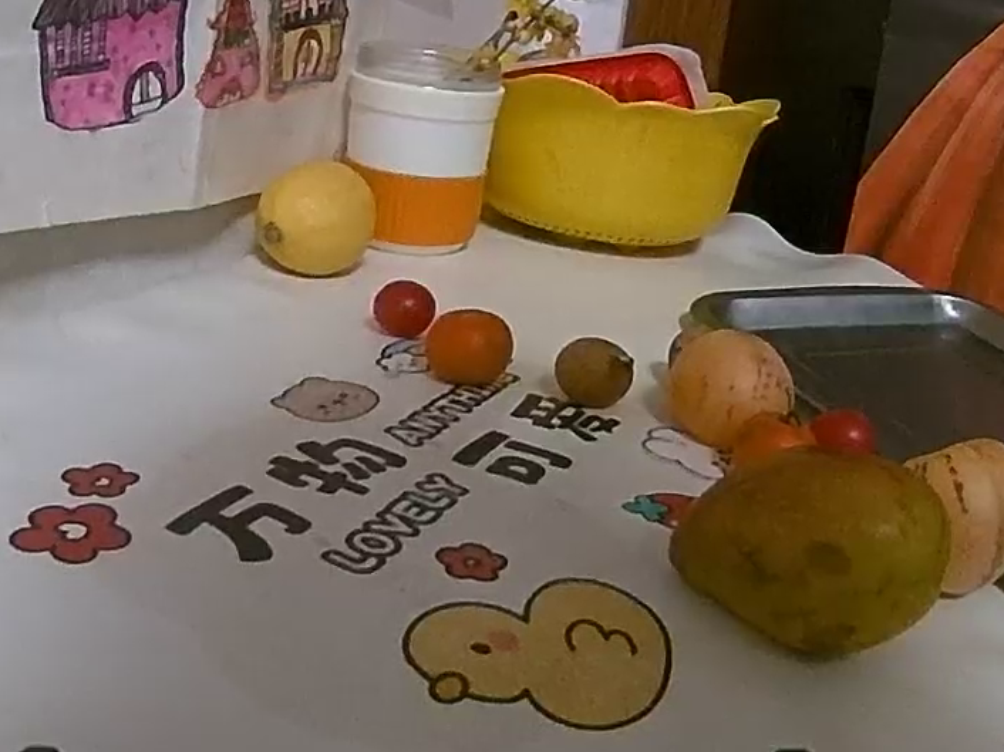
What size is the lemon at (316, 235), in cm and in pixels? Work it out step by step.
True size ≈ 5.5 cm
Endpoints: (316, 161), (316, 276)
Apparent size = 276 − 161 = 115 px
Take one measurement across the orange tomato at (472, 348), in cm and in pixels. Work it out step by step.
True size ≈ 3.3 cm
Endpoints: (424, 348), (512, 348)
Apparent size = 512 − 424 = 88 px
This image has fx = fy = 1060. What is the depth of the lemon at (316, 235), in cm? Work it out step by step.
Depth = focal length × true size / apparent size = 1060 × 5.5 / 115 = 50.7 cm
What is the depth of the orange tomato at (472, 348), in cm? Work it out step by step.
Depth = focal length × true size / apparent size = 1060 × 3.3 / 88 = 39.8 cm
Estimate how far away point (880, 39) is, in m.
0.809
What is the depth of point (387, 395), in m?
0.373
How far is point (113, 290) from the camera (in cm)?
42.9
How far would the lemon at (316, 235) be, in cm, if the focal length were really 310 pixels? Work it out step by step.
Depth = focal length × true size / apparent size = 310 × 5.5 / 115 = 14.8 cm
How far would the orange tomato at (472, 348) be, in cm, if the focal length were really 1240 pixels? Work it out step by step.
Depth = focal length × true size / apparent size = 1240 × 3.3 / 88 = 46.5 cm
